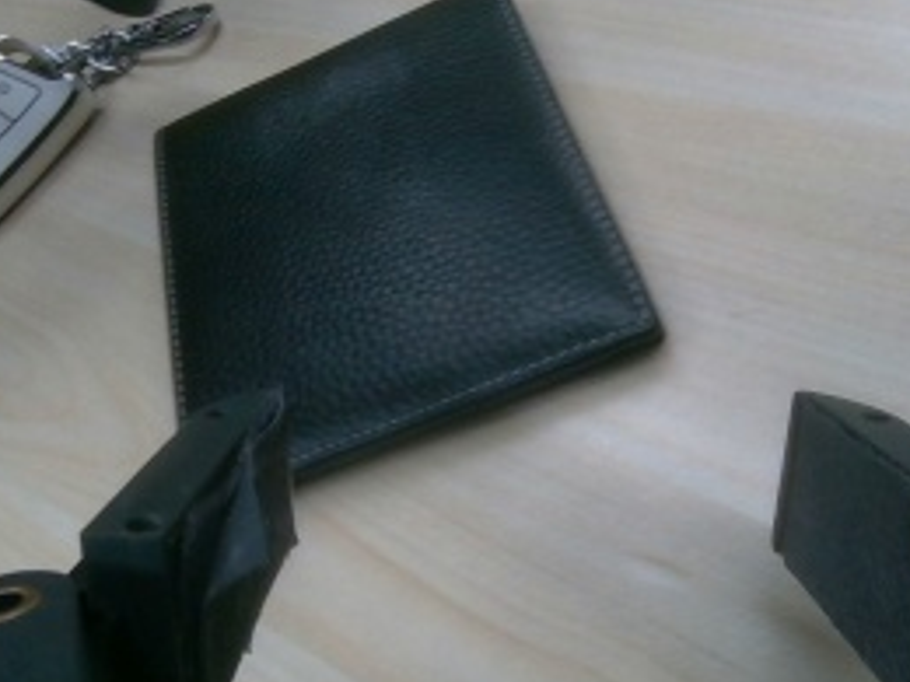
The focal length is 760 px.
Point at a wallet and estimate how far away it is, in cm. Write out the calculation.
Pixel: (407, 278)
Edge pixels: (172, 344), (582, 154)
Span in the image = sqrt((582 - 172)**2 + (344 - 154)**2) = 452 px
True span ~ 10.4 cm
Depth = focal length * true span / span in the image = 760 * 10.4 / 452 = 17.5 cm
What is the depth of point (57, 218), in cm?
23.9
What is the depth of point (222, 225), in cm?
19.0
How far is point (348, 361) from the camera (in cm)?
15.9
